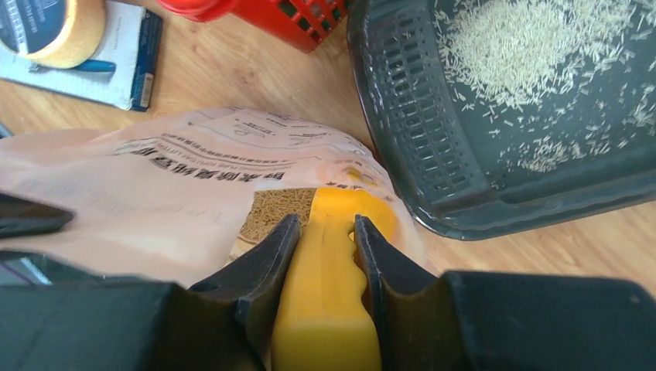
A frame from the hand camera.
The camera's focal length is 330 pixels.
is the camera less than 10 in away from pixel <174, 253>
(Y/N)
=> Y
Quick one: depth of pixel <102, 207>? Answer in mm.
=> About 146 mm
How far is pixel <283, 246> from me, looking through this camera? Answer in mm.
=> About 105 mm
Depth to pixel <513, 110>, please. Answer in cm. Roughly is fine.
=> About 33 cm
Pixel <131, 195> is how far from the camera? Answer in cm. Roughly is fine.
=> About 16 cm
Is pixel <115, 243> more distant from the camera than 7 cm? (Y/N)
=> Y
